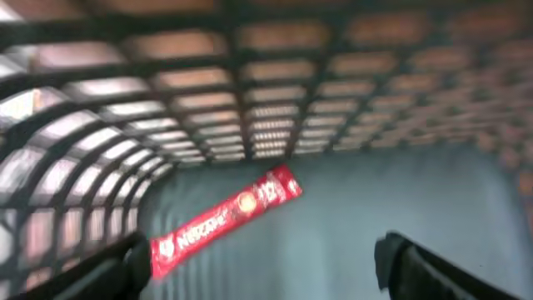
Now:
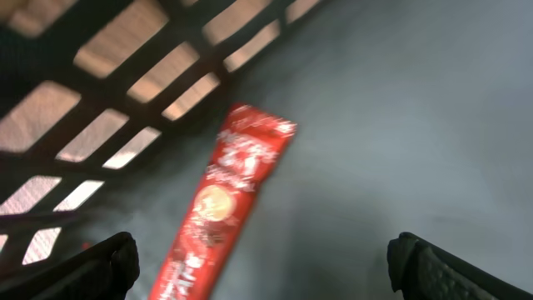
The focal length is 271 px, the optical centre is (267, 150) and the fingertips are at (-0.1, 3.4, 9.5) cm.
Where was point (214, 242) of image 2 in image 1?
[234, 218]
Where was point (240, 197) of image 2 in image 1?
[260, 206]
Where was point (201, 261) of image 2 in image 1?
[223, 222]
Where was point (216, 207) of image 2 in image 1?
[246, 204]
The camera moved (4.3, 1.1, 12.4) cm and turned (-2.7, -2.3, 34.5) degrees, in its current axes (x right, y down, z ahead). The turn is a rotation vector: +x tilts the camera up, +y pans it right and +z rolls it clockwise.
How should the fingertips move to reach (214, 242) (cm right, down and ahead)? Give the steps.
Match in image 1: (234, 218)
Lens distortion: small
With the camera's turn undone = (234, 218) rotated by (2.7, 2.3, -34.5) degrees = (285, 209)
Disparity in x = 285 - 214 = 71 px
Pixels from centre = 285 - 267 = 18 px
Depth = (focal length * move right - pixels from centre * move ahead) / disparity = (271 * 4.3 - 18 * 12.4) / 71 = (1165.3 - 223.2) / 71 = 942.1 / 71 = 13.3 cm
Right of the camera = (x - centre x) * depth / focal length = (214 - 267) * 13.3 / 271 = -2.6 cm
Down from the camera = (y - centre y) * depth / focal length = (242 - 150) * 13.3 / 271 = 4.5 cm
From the fingertips = (right, down, depth) - fingertips = (-2.6, 4.5, 13.3) - (-0.1, 3.4, 9.5) = (-2.5, 1.1, 3.8) cm
If I closed now, would that point be between the fingertips? no
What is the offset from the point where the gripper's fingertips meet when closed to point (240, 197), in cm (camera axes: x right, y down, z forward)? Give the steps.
Match in image 1: (260, 206)
Lens distortion: small
With the camera's turn undone = (260, 206) rotated by (2.7, 2.3, -34.5) degrees = (299, 185)
Disparity in x = 299 - 240 = 59 px
Pixels from centre = 299 - 267 = 32 px
Depth = (focal length * move right - pixels from centre * move ahead) / disparity = (271 * 4.3 - 32 * 12.4) / 59 = (1165.3 - 396.8) / 59 = 768.5 / 59 = 13.0 cm
Right of the camera = (x - centre x) * depth / focal length = (240 - 267) * 13.0 / 271 = -1.3 cm
Down from the camera = (y - centre y) * depth / focal length = (197 - 150) * 13.0 / 271 = 2.3 cm
From the fingertips = (right, down, depth) - fingertips = (-1.3, 2.3, 13.0) - (-0.1, 3.4, 9.5) = (-1.2, -1.1, 3.5) cm
If I closed now, would that point be between the fingertips? no
